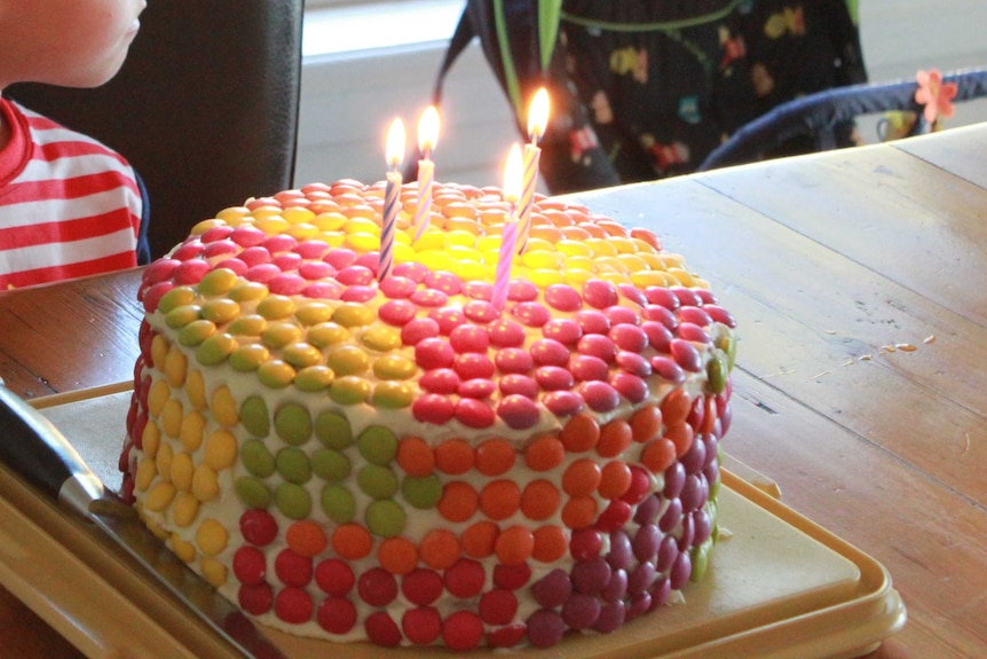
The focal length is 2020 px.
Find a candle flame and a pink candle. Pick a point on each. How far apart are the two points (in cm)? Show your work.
Candle flame: pixel (513, 174), depth ≈ 80.8 cm
Pink candle: pixel (533, 162), depth ≈ 80.2 cm
Difference across the image ≈ 0.9 cm
Depth difference = 80.8 - 80.2 = 0.6 cm
Straight-line distance = √(difference across the image² + depth difference²) = √(0.9² + 0.6²) = 1.1 cm
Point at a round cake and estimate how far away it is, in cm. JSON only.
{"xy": [427, 418], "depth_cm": 73.2}
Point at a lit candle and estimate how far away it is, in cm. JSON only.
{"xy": [508, 227], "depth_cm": 79.0}
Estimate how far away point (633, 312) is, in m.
0.797
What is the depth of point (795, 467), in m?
0.922
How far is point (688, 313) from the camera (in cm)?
81.4
